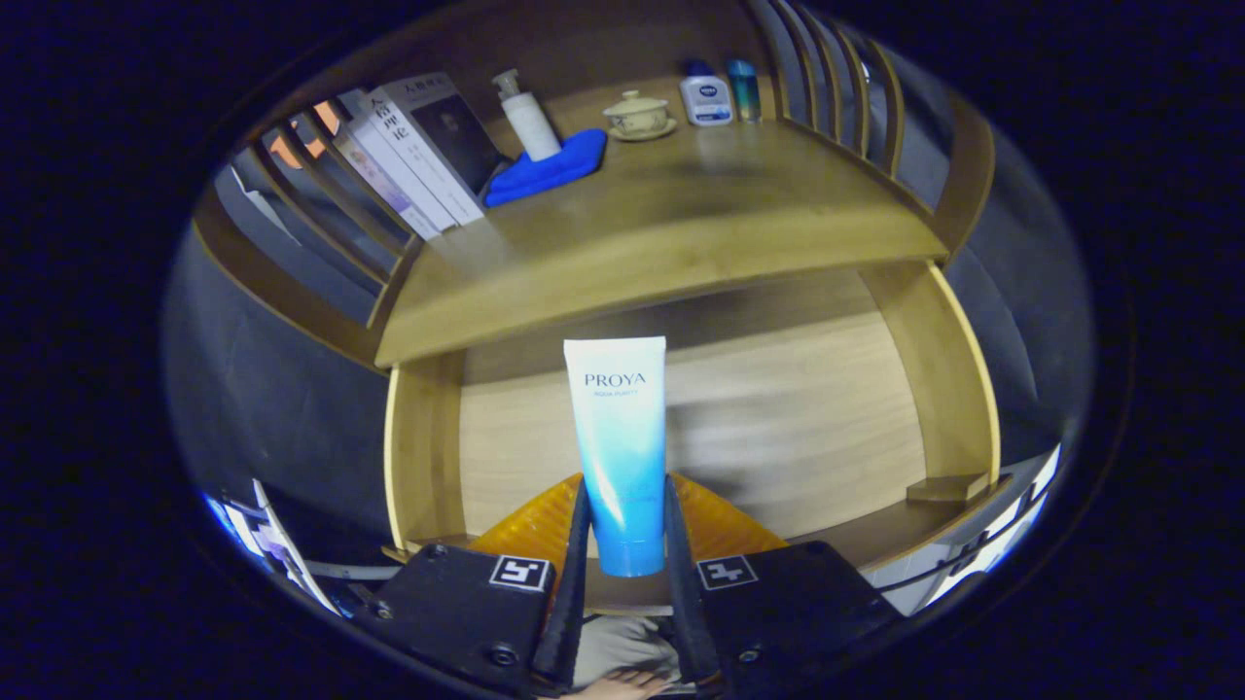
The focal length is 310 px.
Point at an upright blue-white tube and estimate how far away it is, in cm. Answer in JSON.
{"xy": [617, 447], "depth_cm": 11.4}
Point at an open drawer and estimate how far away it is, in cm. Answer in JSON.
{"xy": [759, 428], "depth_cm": 24.1}
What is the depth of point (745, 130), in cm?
27.8
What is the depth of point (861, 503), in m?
0.182
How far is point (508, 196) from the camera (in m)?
0.282
